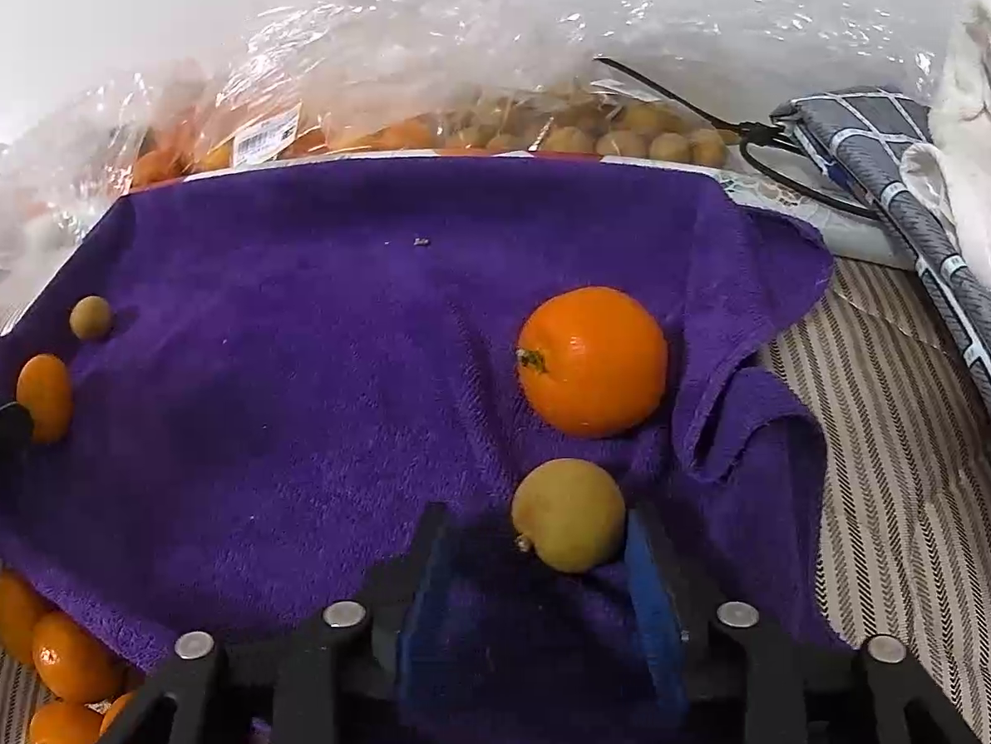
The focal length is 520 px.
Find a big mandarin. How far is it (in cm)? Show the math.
Pixel: (593, 355)
Endpoints: (591, 286), (591, 438)
Apparent size = 438 - 286 = 152 px
Actual size ≈ 4.0 cm
Distance from the camera = focal length · actual size / apparent size = 520 · 4.0 / 152 = 13.7 cm
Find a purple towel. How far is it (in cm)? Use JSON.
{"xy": [302, 374], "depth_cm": 17.0}
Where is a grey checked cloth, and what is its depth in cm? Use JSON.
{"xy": [851, 137], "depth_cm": 18.5}
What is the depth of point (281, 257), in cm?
21.4
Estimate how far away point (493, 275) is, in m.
0.197
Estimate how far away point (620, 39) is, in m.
0.195
